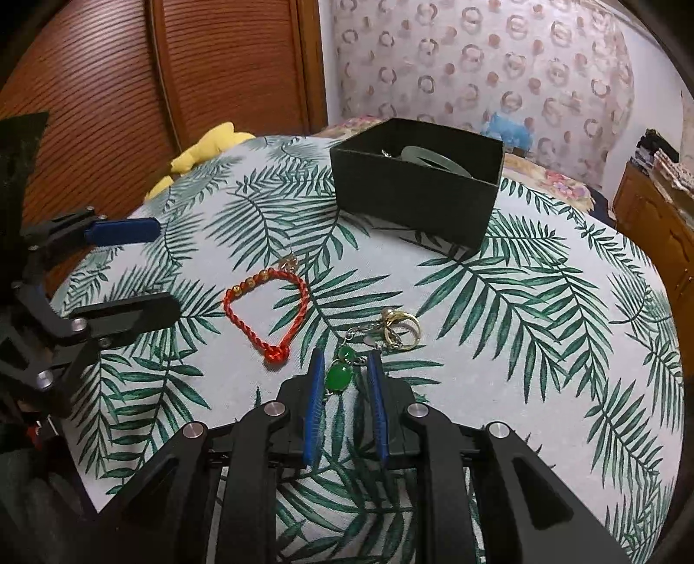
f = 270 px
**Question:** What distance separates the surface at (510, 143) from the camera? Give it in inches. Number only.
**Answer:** 53.4

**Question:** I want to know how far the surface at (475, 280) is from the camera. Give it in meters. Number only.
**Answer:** 0.165

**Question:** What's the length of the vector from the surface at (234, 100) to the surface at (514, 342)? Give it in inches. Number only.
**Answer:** 45.9

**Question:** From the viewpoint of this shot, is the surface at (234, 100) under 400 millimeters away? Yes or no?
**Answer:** No

